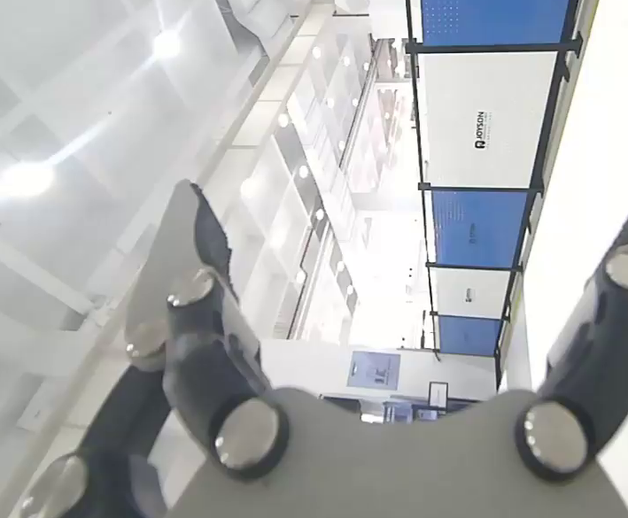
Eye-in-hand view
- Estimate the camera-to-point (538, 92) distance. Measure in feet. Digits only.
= 7.3
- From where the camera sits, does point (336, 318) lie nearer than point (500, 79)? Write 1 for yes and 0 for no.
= 0
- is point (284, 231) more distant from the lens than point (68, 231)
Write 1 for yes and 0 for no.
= 1
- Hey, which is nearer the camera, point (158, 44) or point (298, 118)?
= point (158, 44)
